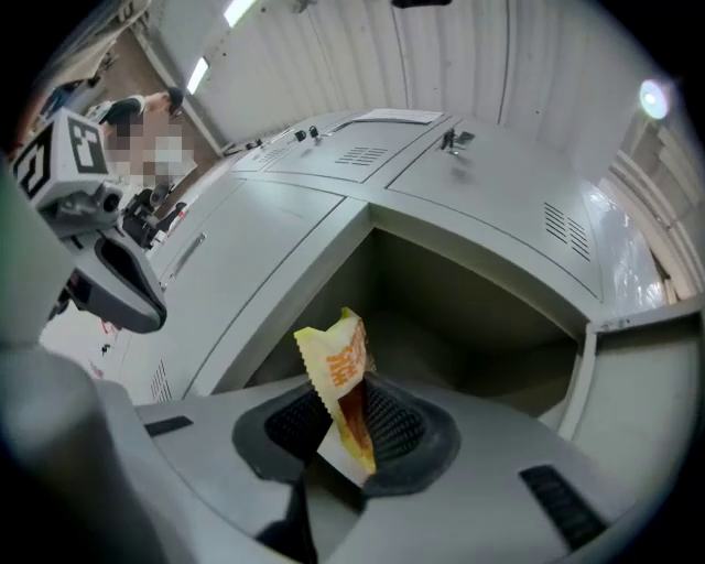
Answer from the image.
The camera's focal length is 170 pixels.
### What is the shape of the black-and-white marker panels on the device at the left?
Square.

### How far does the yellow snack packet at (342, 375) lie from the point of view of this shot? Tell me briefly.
Roughly 4 in from the viewpoint.

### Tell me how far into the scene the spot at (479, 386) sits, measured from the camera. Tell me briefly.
10 in from the camera.

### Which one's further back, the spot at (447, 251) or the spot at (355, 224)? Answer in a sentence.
I think the spot at (355, 224).

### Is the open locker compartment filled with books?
No, it appears empty.

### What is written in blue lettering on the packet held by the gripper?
The lettering is orange, not blue.

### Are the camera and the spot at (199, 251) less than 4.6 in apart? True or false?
false

